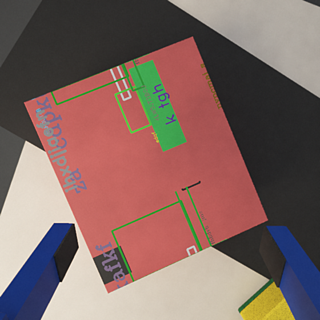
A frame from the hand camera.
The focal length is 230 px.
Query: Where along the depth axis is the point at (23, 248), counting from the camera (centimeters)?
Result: about 28.5 centimeters
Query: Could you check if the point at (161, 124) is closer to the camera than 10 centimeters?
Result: no
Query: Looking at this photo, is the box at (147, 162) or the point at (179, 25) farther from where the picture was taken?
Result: the point at (179, 25)
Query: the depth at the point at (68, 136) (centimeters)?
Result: about 20.6 centimeters
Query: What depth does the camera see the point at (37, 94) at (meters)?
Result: about 0.284 meters
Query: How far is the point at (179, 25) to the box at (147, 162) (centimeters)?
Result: about 19.9 centimeters
